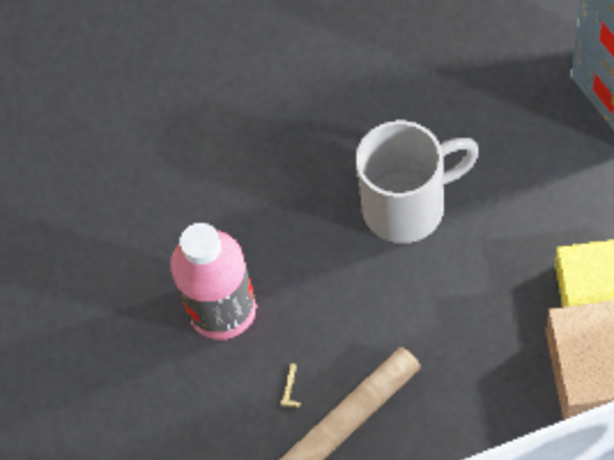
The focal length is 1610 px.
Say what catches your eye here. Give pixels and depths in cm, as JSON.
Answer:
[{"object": "box", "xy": [612, 350], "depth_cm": 128.4}]

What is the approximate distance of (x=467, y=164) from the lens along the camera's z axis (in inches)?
54.80

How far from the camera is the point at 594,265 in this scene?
1337mm

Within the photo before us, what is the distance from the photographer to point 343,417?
1.31 meters

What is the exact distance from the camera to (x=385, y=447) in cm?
131.8

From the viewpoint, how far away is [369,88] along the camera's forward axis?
1.48 meters
